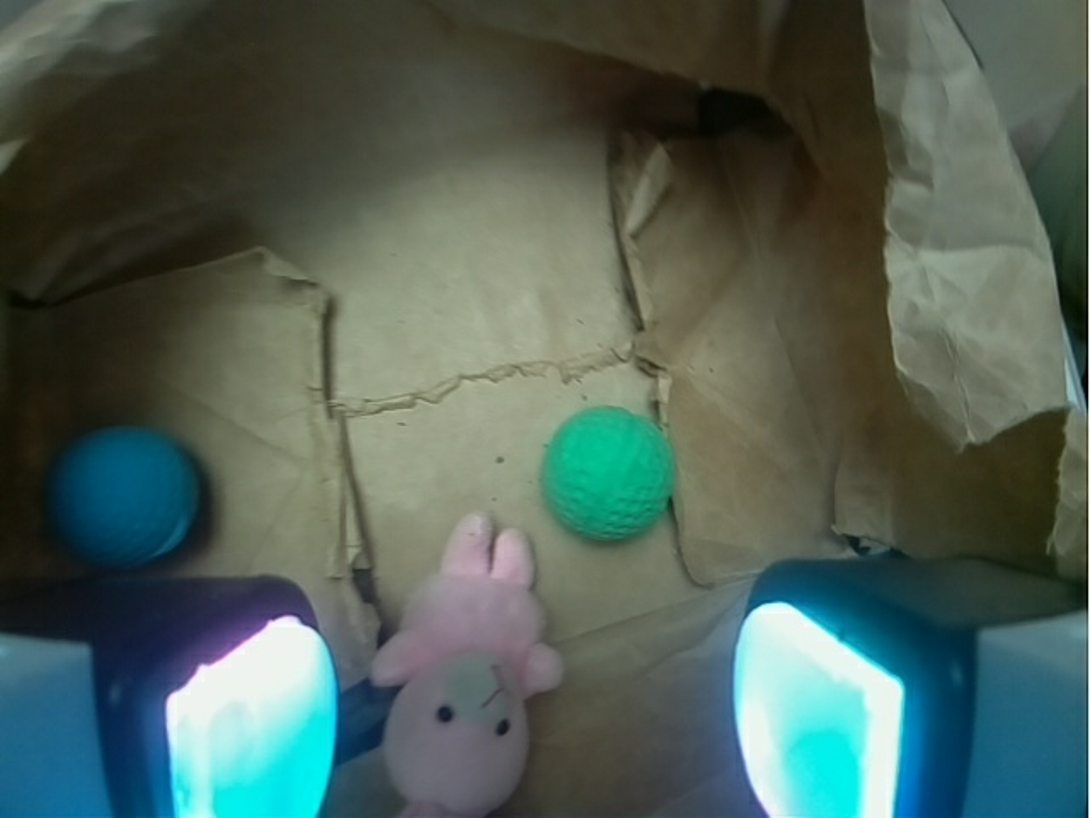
### How far should the jaws open to grab the green ball at [605, 474], in mm? A rough figure will do. Just the number.
38

### Work out how far the pink plush rabbit at [462, 682] is from the green ball at [605, 474]. [mm] A rough figure will do. Just the number.
65

### What's the depth to the green ball at [605, 474], in mm? A rough figure will do. Just the number.
157

### In this picture, how far from the camera is the pink plush rabbit at [462, 682], in mm? A rough figure will do. Just the number.
136

